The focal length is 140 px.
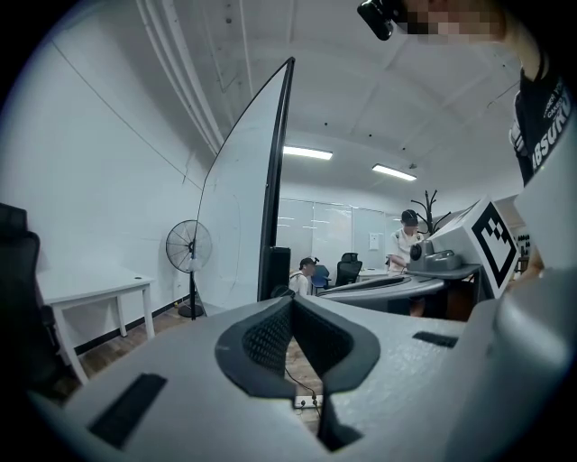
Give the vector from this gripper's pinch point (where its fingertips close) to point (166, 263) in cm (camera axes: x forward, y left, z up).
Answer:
(153.3, 191.5, -45.4)

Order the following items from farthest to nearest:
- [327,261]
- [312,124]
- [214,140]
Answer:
1. [327,261]
2. [312,124]
3. [214,140]

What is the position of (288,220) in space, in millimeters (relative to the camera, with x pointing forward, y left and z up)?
(3488, 53, 246)

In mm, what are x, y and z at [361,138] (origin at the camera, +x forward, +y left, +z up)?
(2730, -1726, 2234)

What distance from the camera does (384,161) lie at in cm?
310.5

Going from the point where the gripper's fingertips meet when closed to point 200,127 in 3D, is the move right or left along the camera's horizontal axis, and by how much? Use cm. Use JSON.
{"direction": "left", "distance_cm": 137.3}

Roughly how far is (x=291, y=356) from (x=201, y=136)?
3858mm

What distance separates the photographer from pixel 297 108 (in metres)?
2.235

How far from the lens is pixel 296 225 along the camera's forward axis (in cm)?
349.1

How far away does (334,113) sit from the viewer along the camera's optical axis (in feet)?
7.354

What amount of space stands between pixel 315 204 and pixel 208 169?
2.808 meters

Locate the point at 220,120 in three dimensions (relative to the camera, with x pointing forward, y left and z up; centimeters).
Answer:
(228.4, 150.7, 237.7)

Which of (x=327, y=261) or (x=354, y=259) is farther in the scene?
(x=327, y=261)

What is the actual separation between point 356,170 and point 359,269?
297.1cm

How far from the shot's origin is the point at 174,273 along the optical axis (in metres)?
1.834

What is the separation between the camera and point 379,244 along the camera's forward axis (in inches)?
144.10

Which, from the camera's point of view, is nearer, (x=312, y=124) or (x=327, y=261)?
(x=312, y=124)

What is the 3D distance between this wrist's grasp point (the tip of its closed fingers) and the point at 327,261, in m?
3.534

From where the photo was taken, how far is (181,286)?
201.1 centimetres

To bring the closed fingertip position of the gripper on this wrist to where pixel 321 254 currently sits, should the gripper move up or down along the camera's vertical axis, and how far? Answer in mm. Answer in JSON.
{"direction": "down", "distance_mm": 587}

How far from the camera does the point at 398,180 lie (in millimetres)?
3727

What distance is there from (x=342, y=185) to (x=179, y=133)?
4014mm

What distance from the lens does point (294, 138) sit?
2.972 metres

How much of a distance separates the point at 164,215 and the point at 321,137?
347.9 centimetres

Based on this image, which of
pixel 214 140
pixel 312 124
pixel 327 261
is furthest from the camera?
pixel 327 261

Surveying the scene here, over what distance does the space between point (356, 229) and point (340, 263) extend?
174.3 centimetres
